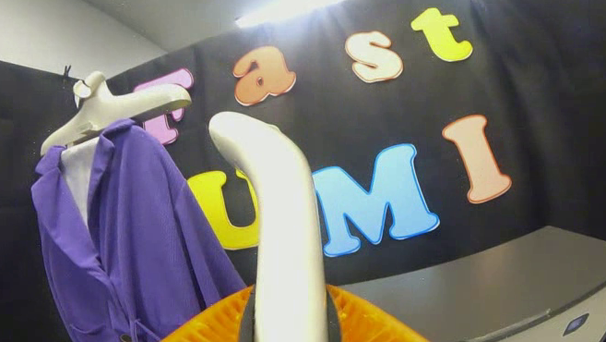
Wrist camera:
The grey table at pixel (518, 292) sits 12.7 in from the camera.
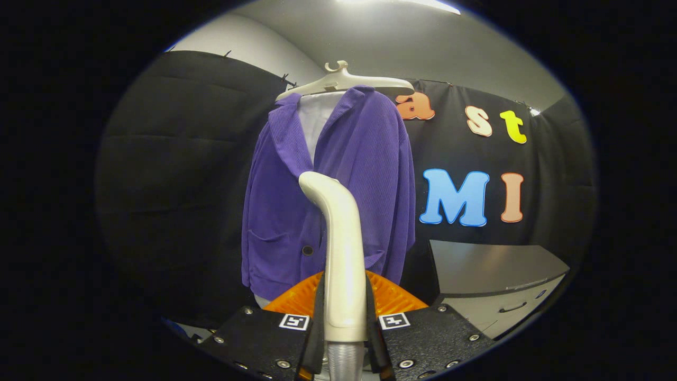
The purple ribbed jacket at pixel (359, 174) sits 11.4 in from the camera.
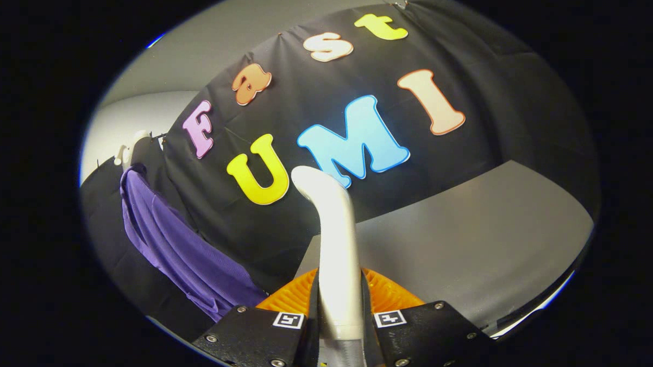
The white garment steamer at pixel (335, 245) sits 4.7 in from the camera.
